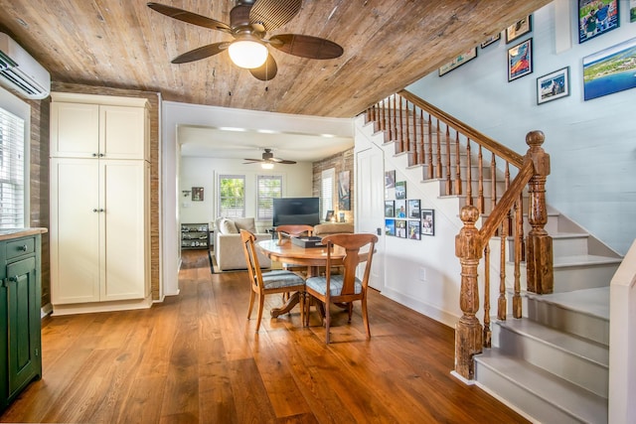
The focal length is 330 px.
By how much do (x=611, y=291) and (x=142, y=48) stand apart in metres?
3.54

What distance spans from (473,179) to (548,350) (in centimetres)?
211

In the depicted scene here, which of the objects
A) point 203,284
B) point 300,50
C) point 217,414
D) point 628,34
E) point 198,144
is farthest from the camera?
point 198,144

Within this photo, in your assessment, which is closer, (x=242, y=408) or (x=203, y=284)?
(x=242, y=408)

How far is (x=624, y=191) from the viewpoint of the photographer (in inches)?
106

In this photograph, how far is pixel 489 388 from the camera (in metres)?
2.01

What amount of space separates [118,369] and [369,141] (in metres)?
3.69

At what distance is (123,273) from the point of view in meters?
3.65

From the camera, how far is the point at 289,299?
3719 millimetres

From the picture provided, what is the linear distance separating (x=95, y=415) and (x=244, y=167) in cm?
828

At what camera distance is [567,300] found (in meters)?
2.15

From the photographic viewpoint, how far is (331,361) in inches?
96.4

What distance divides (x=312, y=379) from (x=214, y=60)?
281 centimetres

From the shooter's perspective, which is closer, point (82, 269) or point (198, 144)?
point (82, 269)

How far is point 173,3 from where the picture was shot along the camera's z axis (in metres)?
2.19

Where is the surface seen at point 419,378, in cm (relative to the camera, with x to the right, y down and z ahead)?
(67, 109, 219)

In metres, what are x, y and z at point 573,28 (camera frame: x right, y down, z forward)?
(2.32, -1.67, 3.03)

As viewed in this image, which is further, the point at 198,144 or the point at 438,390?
the point at 198,144

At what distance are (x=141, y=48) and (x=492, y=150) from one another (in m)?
3.06

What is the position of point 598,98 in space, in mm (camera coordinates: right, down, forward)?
(2386, -963, 2842)

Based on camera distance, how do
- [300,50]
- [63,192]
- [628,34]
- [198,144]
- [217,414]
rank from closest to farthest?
[217,414] < [300,50] < [628,34] < [63,192] < [198,144]

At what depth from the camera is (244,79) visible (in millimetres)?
3539

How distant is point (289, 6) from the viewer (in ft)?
5.63
